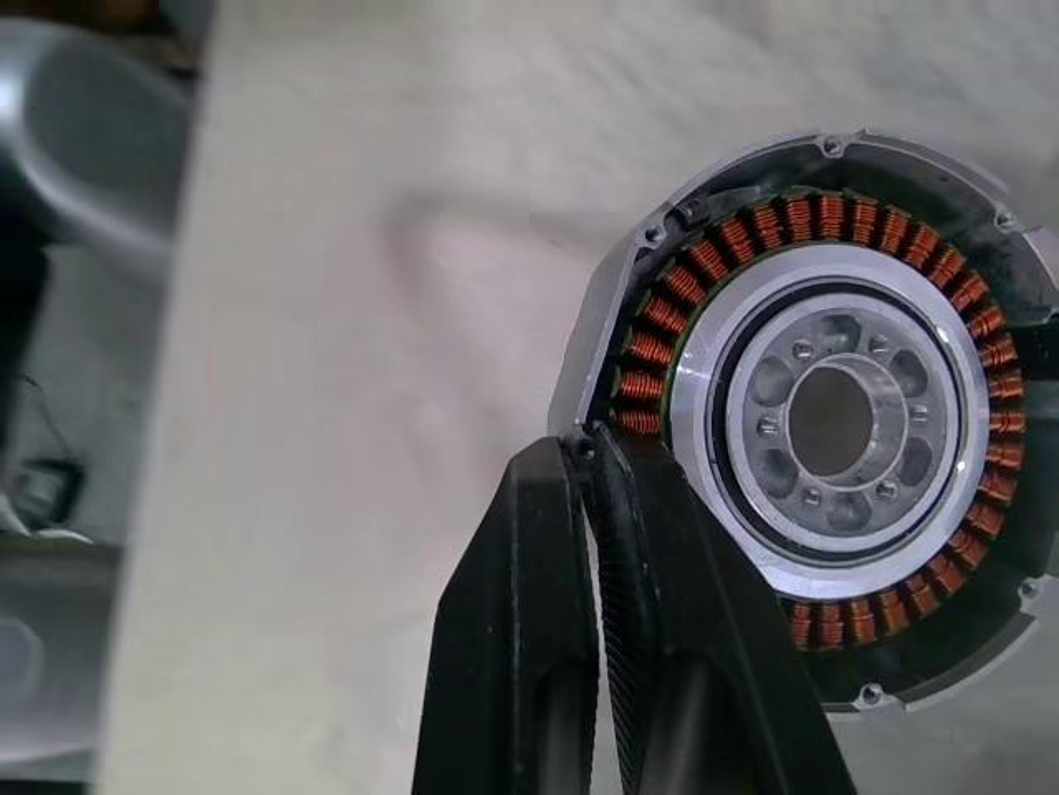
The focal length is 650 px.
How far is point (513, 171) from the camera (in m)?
0.162
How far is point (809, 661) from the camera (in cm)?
10.4
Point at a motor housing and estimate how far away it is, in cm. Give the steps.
Position in the image: (826, 424)
Edge pixels: (669, 202), (1048, 575)
Size in pixels = √((1048 − 669)² + (575 − 202)²) = 532 px
Physical size ≈ 8.7 cm
Depth = focal length × physical size / size in pixels = 650 × 8.7 / 532 = 10.6 cm
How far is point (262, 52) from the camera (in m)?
0.164
